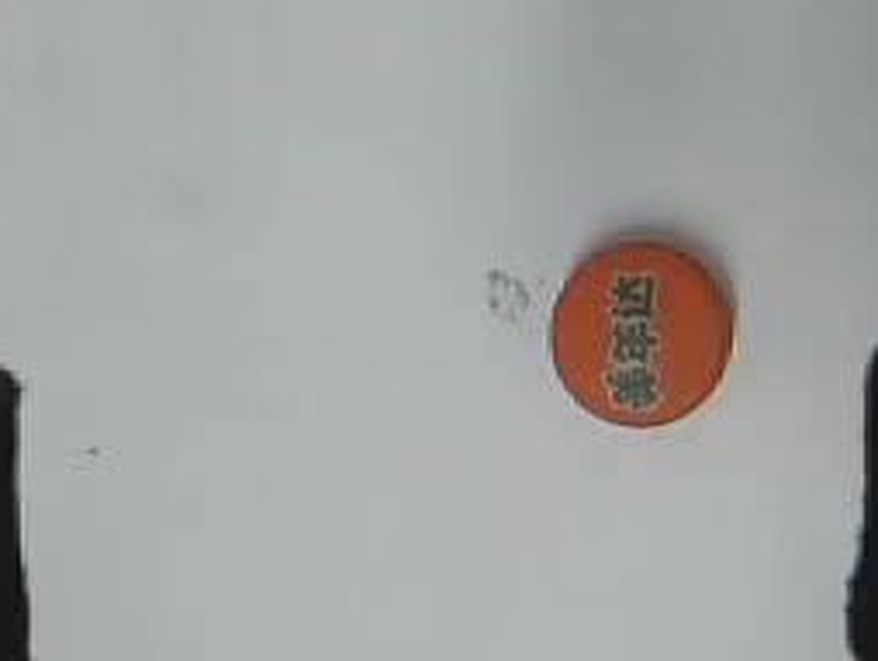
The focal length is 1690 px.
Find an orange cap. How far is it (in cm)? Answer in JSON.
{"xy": [641, 320], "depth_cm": 26.9}
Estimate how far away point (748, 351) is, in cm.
27.8
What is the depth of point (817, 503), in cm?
27.7
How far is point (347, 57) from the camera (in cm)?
29.2
